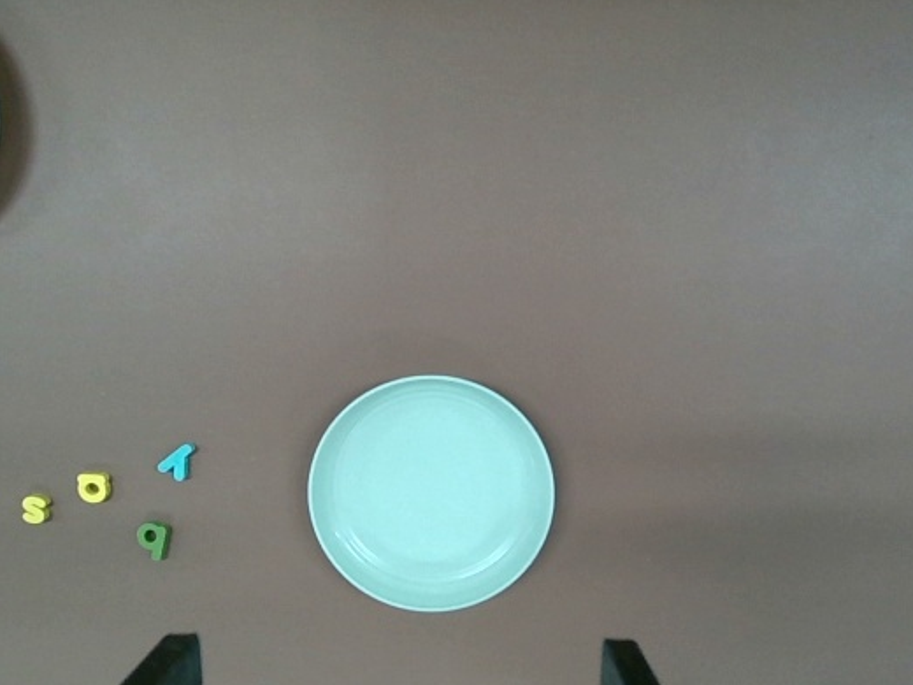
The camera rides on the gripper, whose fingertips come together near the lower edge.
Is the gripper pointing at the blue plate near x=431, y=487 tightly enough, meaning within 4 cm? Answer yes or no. No
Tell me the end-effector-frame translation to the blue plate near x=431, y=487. 0.3 cm to the left, 5.3 cm down, 39.8 cm forward
